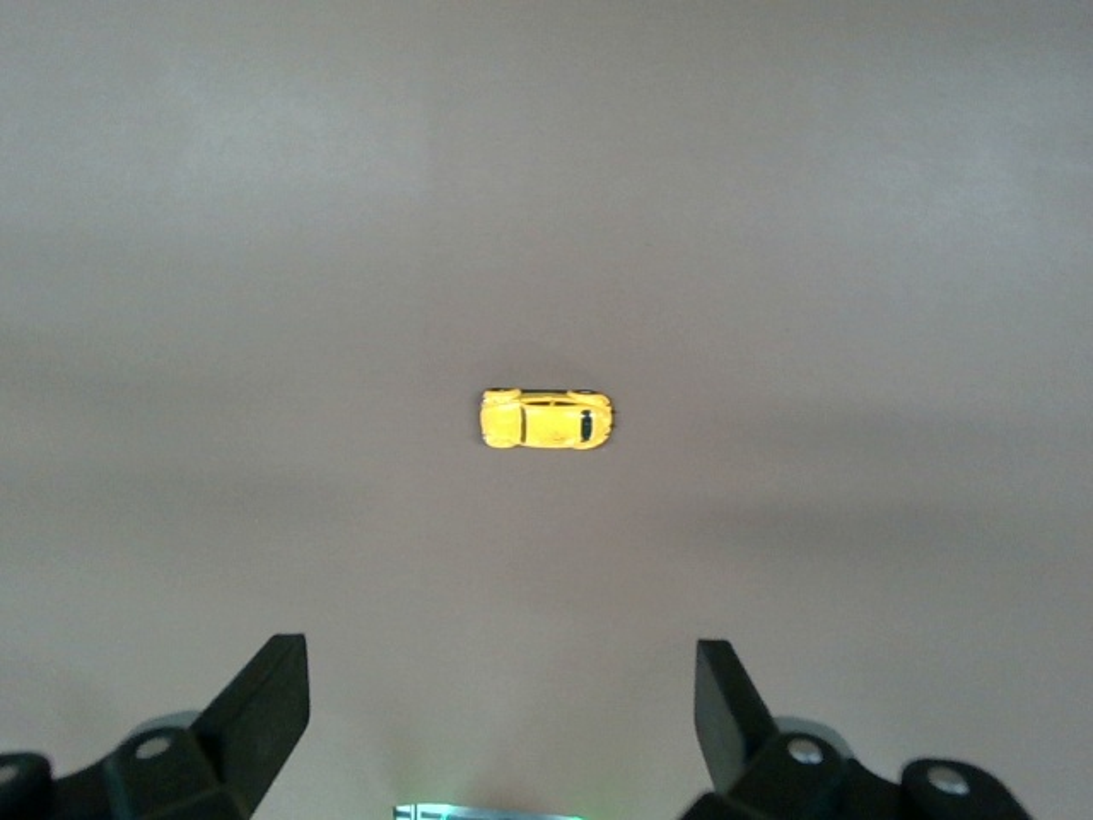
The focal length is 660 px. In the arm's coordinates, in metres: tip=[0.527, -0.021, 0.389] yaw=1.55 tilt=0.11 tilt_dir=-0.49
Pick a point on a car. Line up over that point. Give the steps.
Car: at (555, 419)
Where the gripper would land: (556, 383)
Gap right in the image ≈ -0.001 m
Gap up in the image ≈ -0.023 m
Image right, in the arm's axes = (cos(yaw), sin(yaw)) = (cos(1.55), sin(1.55)) = (0.021, 1.000)
Image up, in the arm's axes = (-sin(yaw), cos(yaw)) = (-1.000, 0.021)
Move = gap right × image right + gap up × image up = -0.001 × (0.021, 1.000) + (-0.023) × (-1.000, 0.021) = (0.023, -0.001) m
Target = tip + move = (0.527, -0.021) + (0.023, -0.001) = (0.550, -0.022) m
Length of the move = √(0.023² + (-0.001)²) = 0.023 m
Lined up before moving (within 0.02 m)? 0.023 ≥ 0.02, so no
